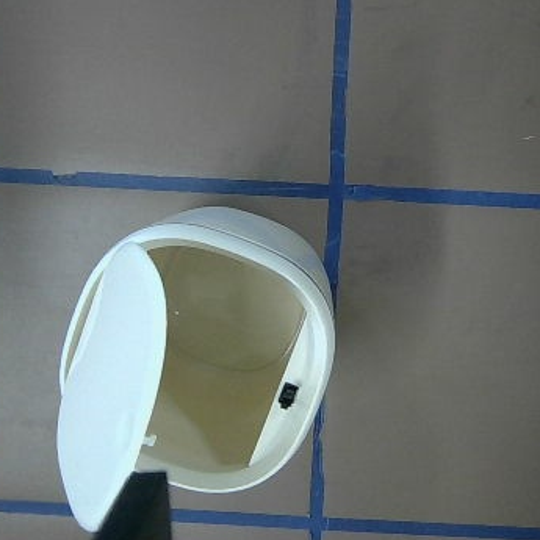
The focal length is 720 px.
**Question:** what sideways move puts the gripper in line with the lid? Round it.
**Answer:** Approximately 11 centimetres left.

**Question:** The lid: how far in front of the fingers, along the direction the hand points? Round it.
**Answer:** Something like 15 centimetres.

